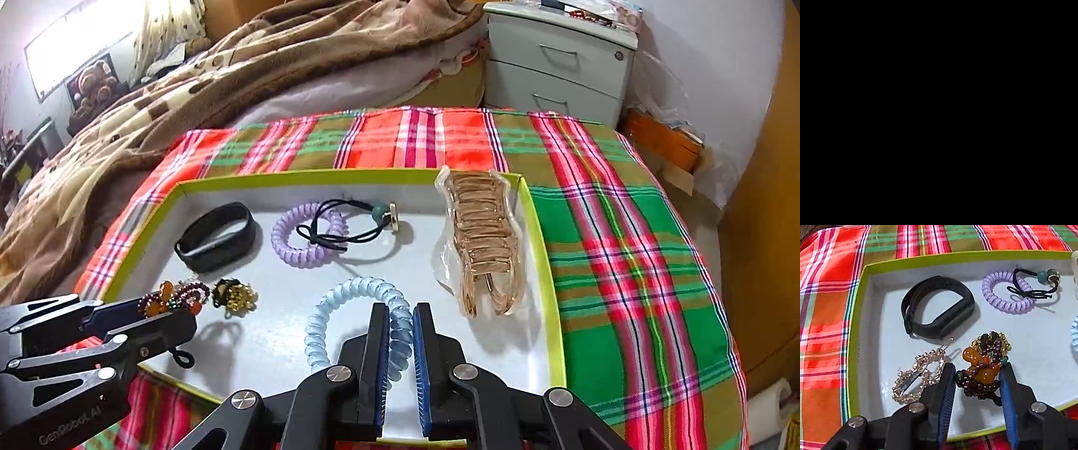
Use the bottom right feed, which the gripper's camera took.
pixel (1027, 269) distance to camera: 19.7 centimetres
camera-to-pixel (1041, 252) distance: 18.2 centimetres
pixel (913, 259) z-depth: 17.6 centimetres
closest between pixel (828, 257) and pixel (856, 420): pixel (856, 420)
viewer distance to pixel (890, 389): 14.7 centimetres
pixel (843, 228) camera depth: 25.2 centimetres
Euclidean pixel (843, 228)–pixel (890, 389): 25.3 centimetres
